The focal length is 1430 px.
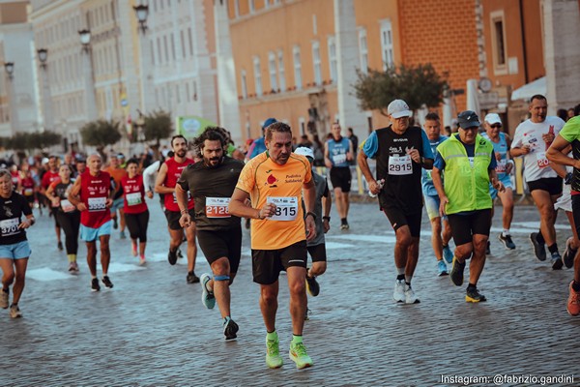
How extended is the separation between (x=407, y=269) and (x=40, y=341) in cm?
371

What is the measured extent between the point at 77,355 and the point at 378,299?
345 cm

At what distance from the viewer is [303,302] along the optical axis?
10.7 metres

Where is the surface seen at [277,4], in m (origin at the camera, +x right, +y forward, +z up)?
(-0.55, 65.25, 8.62)

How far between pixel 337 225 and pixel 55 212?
544 centimetres

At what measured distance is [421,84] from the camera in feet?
142

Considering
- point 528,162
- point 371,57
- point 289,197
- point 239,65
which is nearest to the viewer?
point 289,197

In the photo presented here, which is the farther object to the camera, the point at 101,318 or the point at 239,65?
the point at 239,65

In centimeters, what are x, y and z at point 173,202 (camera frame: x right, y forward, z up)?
(-161, 1977, -13)

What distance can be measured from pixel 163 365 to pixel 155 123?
217 feet

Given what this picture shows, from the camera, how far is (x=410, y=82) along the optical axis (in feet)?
141

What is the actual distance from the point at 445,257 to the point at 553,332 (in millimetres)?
6454

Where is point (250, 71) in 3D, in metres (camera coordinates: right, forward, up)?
(-1.97, 72.00, 6.15)

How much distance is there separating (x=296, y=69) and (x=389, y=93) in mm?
20894

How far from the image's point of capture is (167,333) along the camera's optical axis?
13766 mm

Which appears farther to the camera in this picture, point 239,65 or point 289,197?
point 239,65

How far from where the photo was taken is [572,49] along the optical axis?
2909cm

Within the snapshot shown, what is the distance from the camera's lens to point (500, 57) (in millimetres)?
46781

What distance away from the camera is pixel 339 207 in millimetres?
26578

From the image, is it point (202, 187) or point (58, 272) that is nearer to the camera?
point (202, 187)

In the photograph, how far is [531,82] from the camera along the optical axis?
140ft

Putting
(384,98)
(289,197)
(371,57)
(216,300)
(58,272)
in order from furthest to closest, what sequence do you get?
(371,57) > (384,98) > (58,272) > (216,300) > (289,197)

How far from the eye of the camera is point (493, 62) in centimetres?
4719
